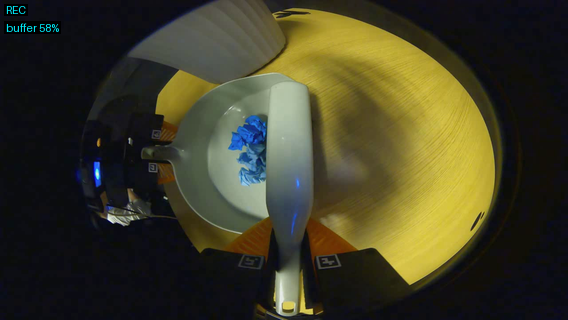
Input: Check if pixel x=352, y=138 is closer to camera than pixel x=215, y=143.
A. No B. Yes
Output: B
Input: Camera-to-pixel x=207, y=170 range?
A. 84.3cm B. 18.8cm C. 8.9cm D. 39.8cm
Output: B
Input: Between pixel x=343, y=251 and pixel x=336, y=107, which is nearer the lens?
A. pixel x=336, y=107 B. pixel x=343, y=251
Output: B
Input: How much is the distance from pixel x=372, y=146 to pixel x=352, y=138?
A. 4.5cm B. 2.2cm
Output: B
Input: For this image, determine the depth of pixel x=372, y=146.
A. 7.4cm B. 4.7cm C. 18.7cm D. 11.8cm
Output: D
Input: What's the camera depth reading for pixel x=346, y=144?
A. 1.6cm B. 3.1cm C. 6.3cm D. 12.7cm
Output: D
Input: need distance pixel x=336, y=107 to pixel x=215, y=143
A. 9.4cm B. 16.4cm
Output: B
